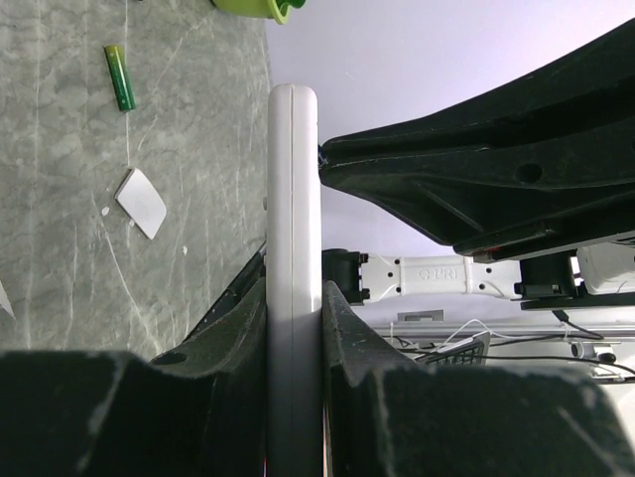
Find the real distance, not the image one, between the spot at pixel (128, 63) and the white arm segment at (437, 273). Approximately 0.398 m
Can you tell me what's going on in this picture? A close-up camera view shows black gripper parts around a long white object, with a grey marbled surface holding a few small items on one side and parts of a robot arm on the other.
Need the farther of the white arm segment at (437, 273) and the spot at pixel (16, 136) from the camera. The white arm segment at (437, 273)
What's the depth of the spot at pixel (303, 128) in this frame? Approximately 0.119 m
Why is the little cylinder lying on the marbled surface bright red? The little cylinder is actually green, not red.
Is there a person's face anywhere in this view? No, there is no face in view.
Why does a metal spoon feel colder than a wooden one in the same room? Metal conducts heat away from your hand faster than wood does.
